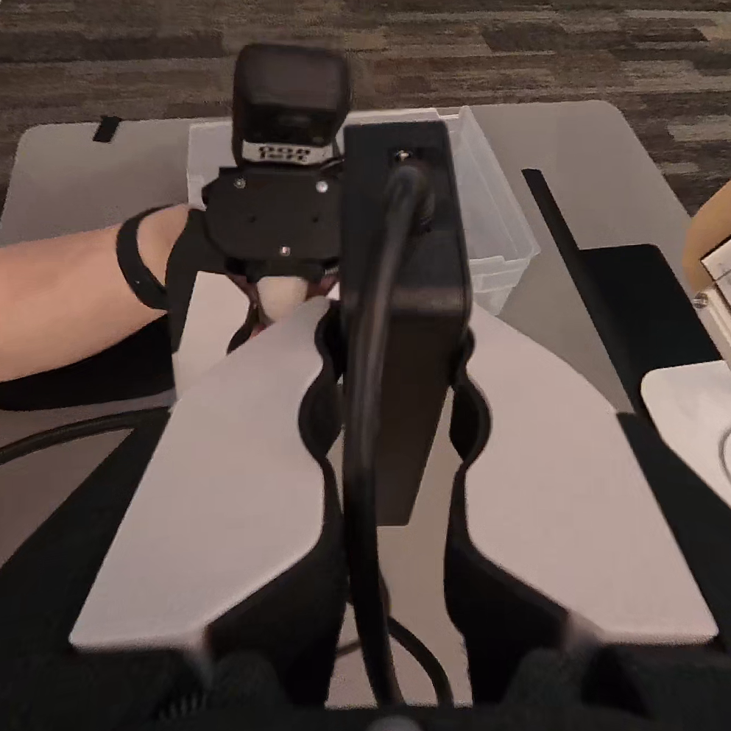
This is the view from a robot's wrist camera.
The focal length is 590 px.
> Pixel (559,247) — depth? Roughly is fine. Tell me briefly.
Somewhere near 64 cm.
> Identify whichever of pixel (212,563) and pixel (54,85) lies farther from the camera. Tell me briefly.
I think pixel (54,85).
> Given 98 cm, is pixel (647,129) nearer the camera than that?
No
